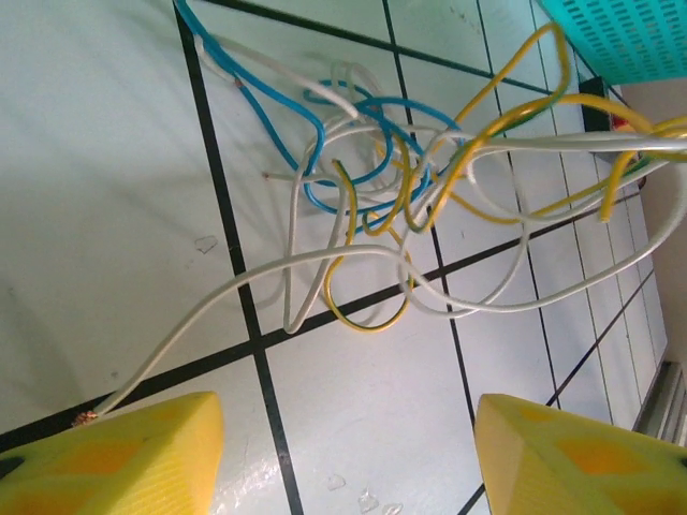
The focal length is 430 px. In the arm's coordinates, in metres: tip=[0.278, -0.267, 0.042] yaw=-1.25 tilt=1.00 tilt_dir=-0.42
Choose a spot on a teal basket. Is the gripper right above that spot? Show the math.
Teal basket: at (630, 40)
Spot straight below the gripper: (259, 401)
Offset right in the picture ≈ 0.325 m
Offset up in the picture ≈ 0.270 m
Picture right, in the arm's axes = (cos(yaw), sin(yaw)) = (cos(-1.25), sin(-1.25)) = (0.315, -0.949)
Picture up, in the arm's axes = (-sin(yaw), cos(yaw)) = (0.949, 0.315)
Move = offset right × picture right + offset up × picture up = 0.325 × (0.315, -0.949) + 0.270 × (0.949, 0.315) = (0.359, -0.223) m
New position = tip + move = (0.278, -0.267) + (0.359, -0.223) = (0.637, -0.490) m
Distance to move = √(0.359² + (-0.223)²) = 0.423 m
Lined up (within 0.02 m)? 0.423 ≥ 0.02, so no
